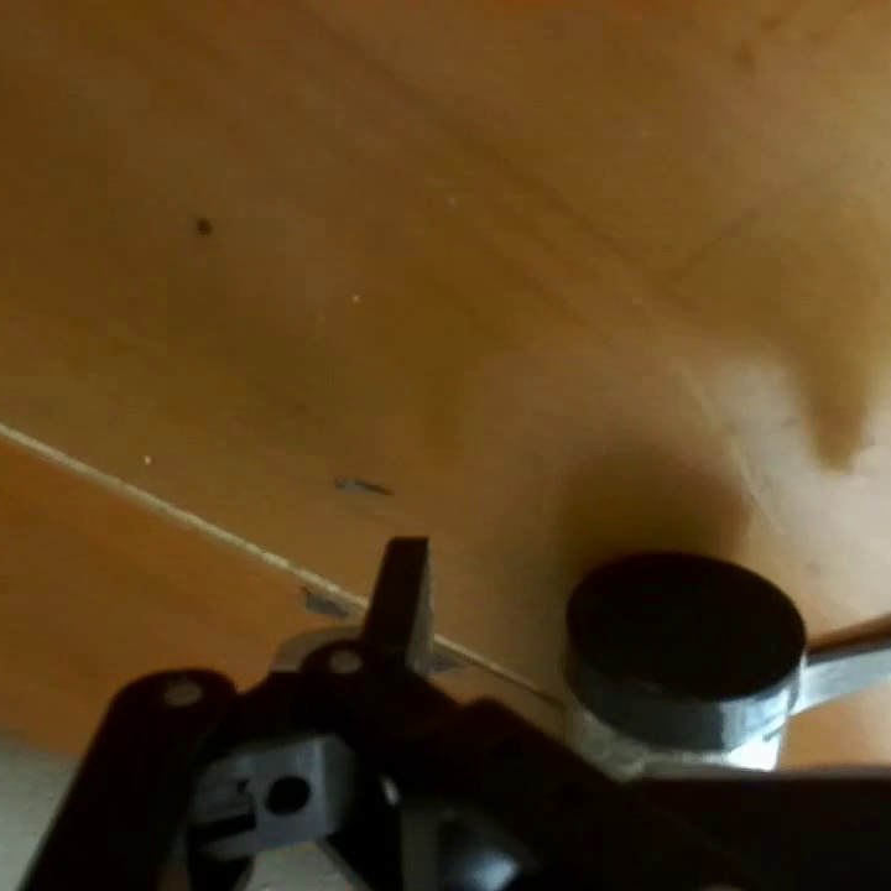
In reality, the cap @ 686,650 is 4.2cm wide.
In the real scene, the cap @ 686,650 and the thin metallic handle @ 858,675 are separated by 5.7cm, point to point.
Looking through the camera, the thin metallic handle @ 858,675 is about 19.9cm away.
